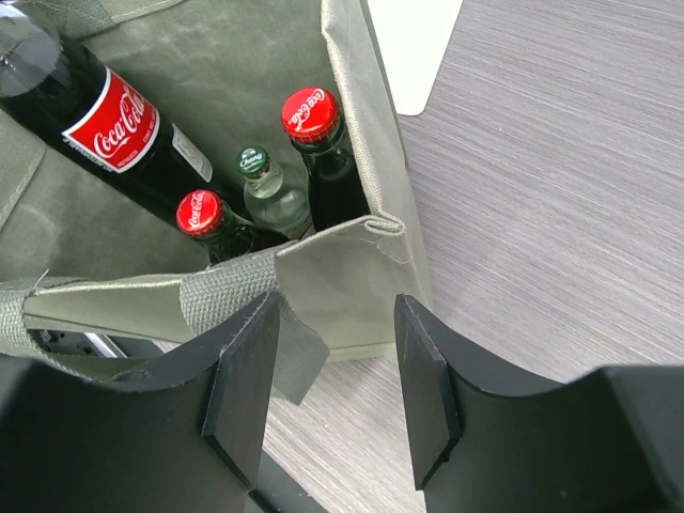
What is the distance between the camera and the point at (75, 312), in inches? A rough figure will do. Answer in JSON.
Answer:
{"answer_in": 7}
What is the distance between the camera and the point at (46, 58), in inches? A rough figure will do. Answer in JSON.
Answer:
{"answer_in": 9}
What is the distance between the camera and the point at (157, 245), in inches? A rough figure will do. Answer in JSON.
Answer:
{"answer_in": 13}
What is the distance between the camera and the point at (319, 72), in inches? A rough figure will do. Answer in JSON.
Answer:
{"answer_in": 12}
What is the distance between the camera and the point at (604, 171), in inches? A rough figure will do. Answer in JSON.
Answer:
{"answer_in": 17}
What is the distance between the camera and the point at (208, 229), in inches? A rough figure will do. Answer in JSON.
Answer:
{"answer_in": 9}
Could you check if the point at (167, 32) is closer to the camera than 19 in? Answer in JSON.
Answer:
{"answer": true}
